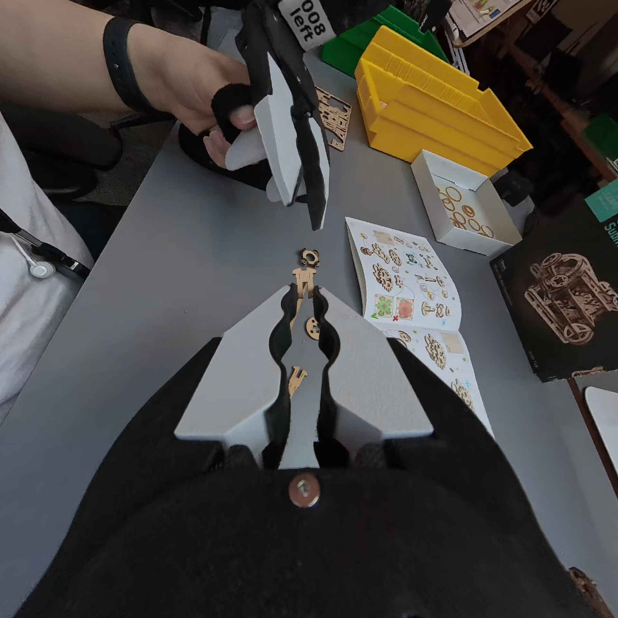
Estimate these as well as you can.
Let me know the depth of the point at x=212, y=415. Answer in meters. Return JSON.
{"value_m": 0.07}
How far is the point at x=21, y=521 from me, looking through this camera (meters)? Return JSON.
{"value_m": 0.14}
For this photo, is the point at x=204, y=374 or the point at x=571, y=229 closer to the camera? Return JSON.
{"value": "point at x=204, y=374"}
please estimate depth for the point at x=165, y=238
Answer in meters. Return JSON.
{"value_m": 0.24}
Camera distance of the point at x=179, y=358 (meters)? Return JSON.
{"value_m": 0.20}
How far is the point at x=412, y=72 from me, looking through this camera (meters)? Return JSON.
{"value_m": 0.52}
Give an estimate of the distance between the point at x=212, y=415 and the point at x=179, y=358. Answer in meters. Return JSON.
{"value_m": 0.15}
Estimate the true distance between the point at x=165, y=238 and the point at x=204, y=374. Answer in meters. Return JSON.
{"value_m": 0.21}
